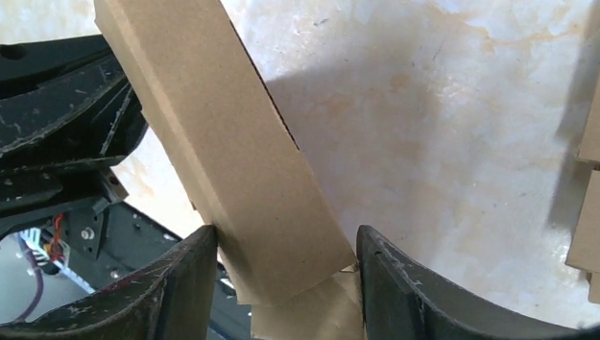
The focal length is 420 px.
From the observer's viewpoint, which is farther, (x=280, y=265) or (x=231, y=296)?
(x=231, y=296)

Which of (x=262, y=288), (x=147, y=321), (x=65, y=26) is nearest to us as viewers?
(x=147, y=321)

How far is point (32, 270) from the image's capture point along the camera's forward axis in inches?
20.42

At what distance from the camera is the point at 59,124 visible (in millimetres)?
159

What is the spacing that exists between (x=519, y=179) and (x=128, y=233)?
0.369 m

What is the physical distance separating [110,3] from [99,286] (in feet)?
1.356

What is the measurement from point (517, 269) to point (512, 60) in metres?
0.137

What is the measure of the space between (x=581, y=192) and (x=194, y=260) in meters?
0.247

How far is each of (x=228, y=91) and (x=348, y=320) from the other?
0.276 feet

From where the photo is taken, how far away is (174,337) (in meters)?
0.091

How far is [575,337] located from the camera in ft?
0.127

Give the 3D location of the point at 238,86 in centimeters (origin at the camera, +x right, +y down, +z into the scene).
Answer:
(-2.0, -2.7, 13.5)

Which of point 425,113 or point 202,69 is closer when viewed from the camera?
point 202,69

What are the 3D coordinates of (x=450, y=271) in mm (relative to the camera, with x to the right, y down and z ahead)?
(108, 72, 296)

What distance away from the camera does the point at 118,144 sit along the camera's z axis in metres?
0.210

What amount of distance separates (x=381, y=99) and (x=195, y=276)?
0.221m

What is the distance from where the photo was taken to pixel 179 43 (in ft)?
0.443

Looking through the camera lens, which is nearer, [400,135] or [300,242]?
[300,242]

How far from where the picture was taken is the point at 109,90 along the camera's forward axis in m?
0.178

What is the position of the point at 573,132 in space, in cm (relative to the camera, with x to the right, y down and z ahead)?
(16.5, -2.3, 24.9)

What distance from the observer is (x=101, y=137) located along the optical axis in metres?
0.197

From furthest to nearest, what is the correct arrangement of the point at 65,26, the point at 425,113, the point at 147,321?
the point at 65,26 → the point at 425,113 → the point at 147,321

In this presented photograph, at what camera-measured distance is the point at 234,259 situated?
0.136m
